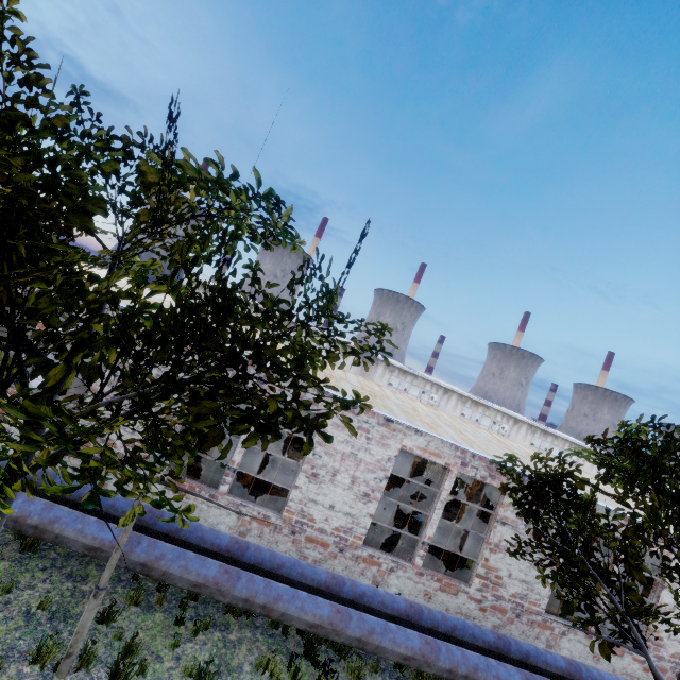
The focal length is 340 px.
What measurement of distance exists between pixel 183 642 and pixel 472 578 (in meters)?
8.38

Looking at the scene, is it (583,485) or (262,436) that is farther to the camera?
(583,485)

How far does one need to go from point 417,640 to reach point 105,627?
19.4ft

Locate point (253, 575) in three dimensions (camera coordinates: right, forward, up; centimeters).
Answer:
(-175, 686, -475)

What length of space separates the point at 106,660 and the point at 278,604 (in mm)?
2812

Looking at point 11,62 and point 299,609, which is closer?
point 11,62

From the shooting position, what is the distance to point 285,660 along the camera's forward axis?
6816 millimetres

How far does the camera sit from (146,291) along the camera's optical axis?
44.6ft

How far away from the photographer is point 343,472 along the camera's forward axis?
33.2 ft

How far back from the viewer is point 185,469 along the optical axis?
12602 mm

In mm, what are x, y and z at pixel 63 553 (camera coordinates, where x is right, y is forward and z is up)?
(-5791, 7113, -4457)

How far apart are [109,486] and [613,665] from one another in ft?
54.1

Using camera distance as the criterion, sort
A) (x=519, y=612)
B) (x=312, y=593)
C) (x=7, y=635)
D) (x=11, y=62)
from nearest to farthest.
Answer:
(x=11, y=62) < (x=7, y=635) < (x=312, y=593) < (x=519, y=612)

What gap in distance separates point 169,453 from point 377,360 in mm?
31718

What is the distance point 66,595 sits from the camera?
20.6 ft

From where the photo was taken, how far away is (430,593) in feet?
33.8

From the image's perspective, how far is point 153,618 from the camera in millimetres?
6520

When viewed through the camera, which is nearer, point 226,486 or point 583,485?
point 583,485

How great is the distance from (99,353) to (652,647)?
17713mm

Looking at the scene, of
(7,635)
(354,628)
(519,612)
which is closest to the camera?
(7,635)

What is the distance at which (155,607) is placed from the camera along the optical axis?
6.78 metres

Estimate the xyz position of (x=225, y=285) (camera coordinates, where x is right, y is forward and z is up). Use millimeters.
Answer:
(-961, 2859, 460)

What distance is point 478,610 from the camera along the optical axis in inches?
412
